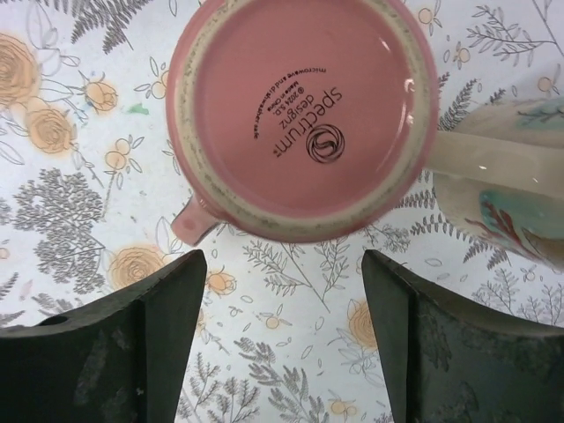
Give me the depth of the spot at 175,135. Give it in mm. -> around 103 millimeters
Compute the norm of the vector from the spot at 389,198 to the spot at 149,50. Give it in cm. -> around 17.4 centimeters
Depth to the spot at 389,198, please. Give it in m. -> around 0.109 meters
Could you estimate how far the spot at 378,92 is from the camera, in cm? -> around 10.3 centimeters
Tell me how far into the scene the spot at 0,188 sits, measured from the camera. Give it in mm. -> around 219 millimeters
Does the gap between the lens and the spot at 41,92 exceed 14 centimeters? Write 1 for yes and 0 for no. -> 1
